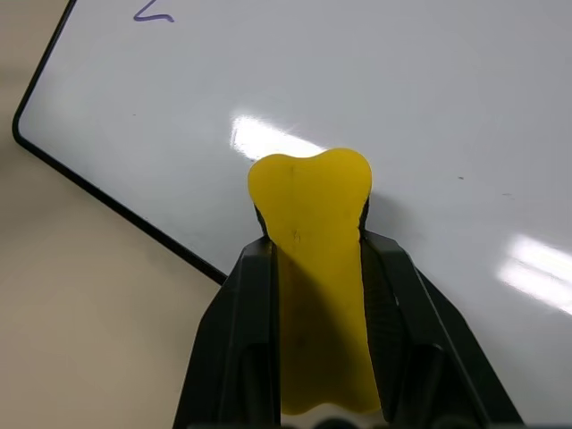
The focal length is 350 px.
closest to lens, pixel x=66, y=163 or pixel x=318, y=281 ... pixel x=318, y=281
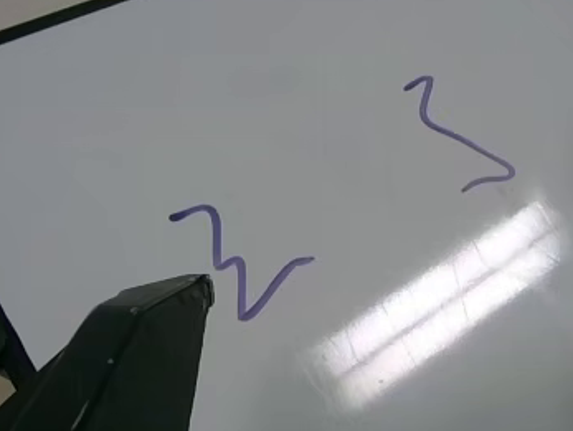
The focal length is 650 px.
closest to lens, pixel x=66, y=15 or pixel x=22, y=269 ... pixel x=22, y=269
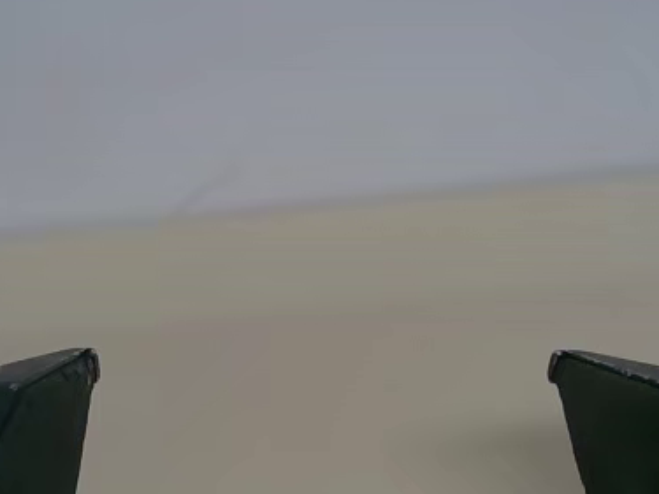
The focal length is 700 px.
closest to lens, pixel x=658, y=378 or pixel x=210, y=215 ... pixel x=658, y=378
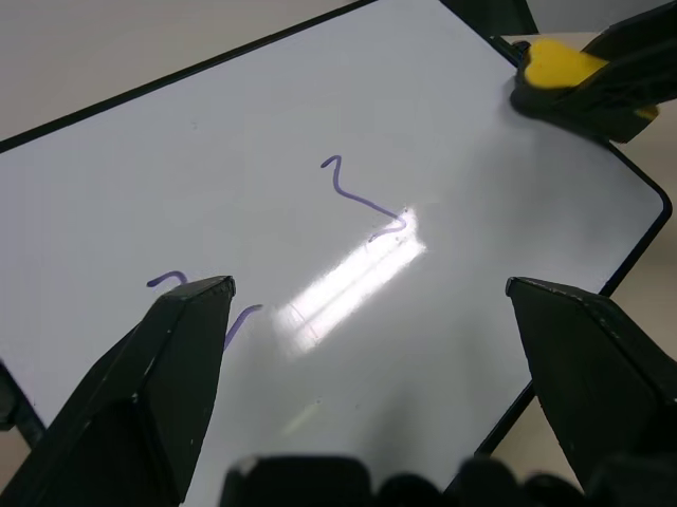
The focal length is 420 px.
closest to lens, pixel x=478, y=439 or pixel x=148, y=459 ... pixel x=148, y=459
